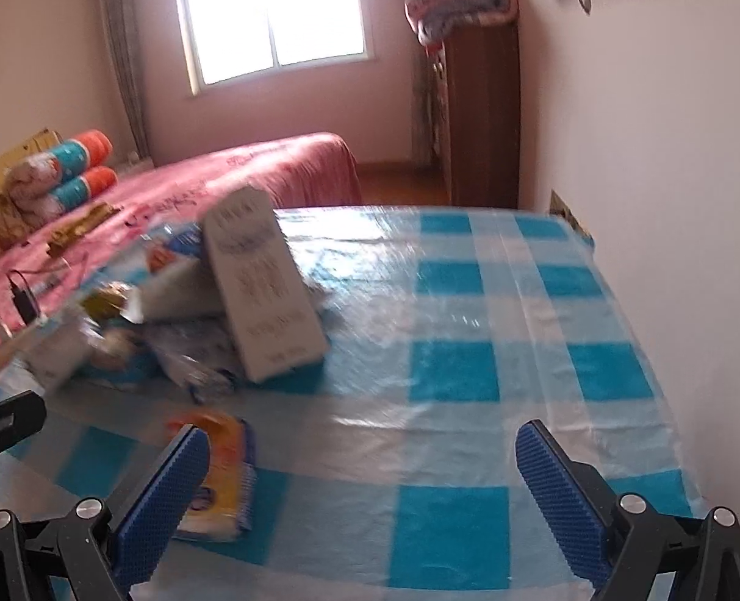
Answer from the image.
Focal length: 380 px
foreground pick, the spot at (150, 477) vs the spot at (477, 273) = The spot at (150, 477).
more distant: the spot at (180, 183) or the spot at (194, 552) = The spot at (180, 183).
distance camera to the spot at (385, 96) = 2.36 meters.
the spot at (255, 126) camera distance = 2.56 meters.
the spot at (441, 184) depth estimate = 2.27 meters.
